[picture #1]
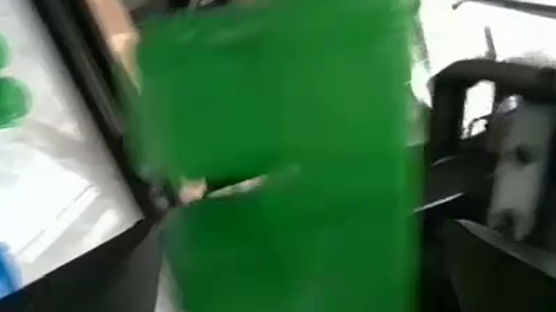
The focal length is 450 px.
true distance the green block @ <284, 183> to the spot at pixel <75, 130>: 0.353 meters
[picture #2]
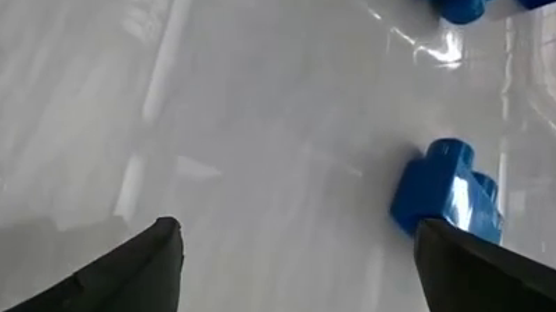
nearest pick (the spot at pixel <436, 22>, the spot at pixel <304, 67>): The spot at pixel <304, 67>
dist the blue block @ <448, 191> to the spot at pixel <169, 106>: 0.155 meters
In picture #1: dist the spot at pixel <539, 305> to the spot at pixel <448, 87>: 0.078 meters
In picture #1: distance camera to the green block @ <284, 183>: 0.083 meters
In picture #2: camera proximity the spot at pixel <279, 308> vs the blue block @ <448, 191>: The spot at pixel <279, 308>
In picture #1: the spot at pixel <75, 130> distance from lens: 0.386 meters
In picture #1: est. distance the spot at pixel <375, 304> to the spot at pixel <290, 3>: 0.059 meters
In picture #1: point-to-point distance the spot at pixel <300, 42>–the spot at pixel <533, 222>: 0.094 meters
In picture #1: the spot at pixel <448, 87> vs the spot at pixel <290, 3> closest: The spot at pixel <290, 3>
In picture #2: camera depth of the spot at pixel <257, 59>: 0.207 meters
